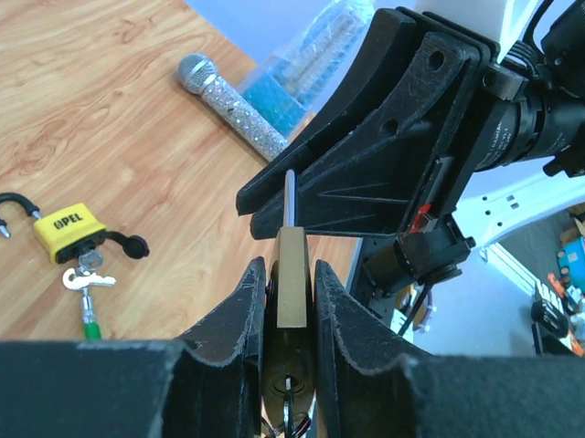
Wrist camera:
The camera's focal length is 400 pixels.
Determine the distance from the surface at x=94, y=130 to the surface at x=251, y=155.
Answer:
About 20 cm.
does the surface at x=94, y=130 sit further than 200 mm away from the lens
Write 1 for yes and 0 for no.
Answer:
1
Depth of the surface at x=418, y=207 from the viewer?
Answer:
About 20 cm.
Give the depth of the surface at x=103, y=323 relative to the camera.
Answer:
About 34 cm.
